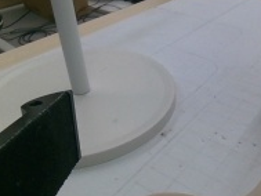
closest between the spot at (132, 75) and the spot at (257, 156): spot at (257, 156)
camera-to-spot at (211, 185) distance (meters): 0.239
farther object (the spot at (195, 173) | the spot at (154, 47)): spot at (154, 47)
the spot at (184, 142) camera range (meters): 0.282
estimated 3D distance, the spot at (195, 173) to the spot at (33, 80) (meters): 0.223
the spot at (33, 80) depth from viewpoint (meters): 0.376
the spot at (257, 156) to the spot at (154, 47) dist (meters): 0.252
